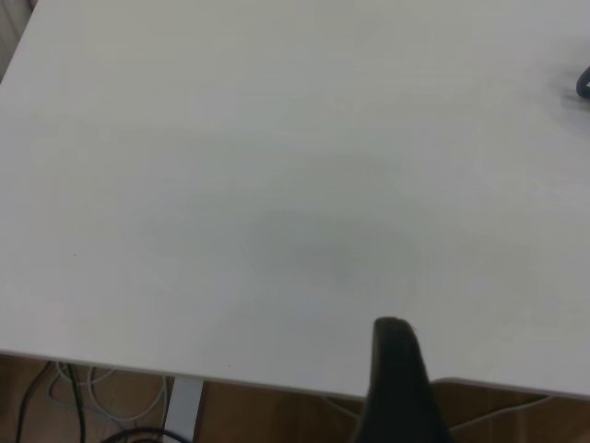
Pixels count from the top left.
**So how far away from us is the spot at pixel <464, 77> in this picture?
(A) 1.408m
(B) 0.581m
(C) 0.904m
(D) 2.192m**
(B) 0.581m

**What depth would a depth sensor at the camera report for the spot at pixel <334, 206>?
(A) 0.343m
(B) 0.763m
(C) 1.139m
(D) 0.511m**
(D) 0.511m

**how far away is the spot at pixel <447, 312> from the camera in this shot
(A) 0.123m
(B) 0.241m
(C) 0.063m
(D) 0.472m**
(D) 0.472m

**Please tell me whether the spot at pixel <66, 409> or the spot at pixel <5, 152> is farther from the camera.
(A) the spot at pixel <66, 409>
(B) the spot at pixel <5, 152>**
(A) the spot at pixel <66, 409>

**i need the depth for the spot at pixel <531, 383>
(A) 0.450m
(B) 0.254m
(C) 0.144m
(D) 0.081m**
(A) 0.450m

